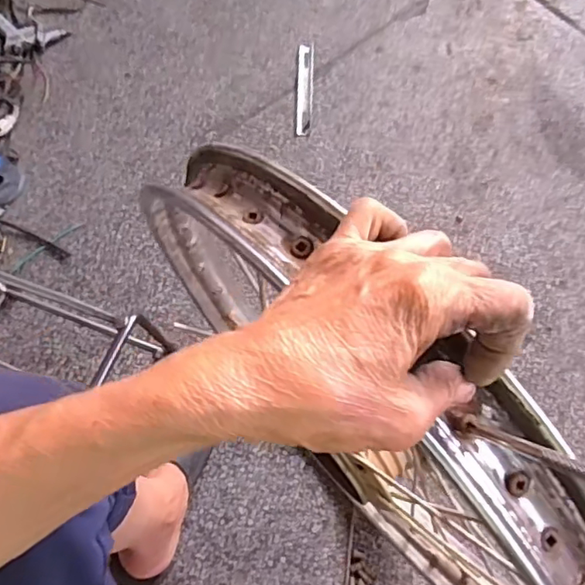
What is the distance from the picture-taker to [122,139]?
0.86 m

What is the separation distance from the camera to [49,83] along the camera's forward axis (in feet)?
2.99

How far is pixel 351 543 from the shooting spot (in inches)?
25.70

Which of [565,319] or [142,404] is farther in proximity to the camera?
[565,319]

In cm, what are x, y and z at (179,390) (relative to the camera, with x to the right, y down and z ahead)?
(-3.8, 3.4, 19.3)

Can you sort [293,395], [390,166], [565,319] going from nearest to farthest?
[293,395]
[565,319]
[390,166]

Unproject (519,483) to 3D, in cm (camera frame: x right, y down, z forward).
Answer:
(10.5, 8.9, 25.9)

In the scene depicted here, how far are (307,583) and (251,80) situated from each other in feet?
2.35

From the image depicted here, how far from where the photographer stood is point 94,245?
799mm

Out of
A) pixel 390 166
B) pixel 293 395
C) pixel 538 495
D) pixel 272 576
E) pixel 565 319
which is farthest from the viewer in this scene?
pixel 390 166

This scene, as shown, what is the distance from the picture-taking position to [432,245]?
253 mm

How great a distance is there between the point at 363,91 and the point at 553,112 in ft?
0.96

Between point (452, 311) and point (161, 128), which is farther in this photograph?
point (161, 128)

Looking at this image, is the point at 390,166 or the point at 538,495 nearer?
the point at 538,495

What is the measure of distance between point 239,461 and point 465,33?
0.75 m

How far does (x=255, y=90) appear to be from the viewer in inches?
35.50

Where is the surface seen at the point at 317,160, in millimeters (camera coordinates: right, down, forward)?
(37, -191, 854)

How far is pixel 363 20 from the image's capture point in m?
0.96

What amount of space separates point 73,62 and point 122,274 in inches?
15.25

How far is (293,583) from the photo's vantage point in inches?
25.18

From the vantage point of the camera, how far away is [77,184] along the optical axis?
0.83m

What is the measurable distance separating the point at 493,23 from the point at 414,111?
222 millimetres

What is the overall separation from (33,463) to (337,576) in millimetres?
543
